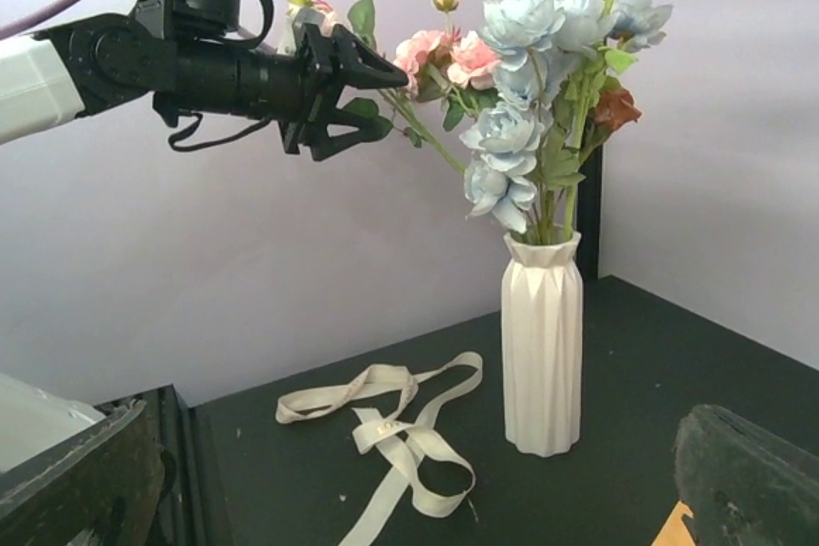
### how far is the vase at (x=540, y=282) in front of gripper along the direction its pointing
About 38.2 cm

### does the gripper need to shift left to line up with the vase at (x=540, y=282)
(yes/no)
No

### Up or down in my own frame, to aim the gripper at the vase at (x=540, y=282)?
Down

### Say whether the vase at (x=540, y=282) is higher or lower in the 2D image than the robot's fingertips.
Higher

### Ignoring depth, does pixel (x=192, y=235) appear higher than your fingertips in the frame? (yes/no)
Yes

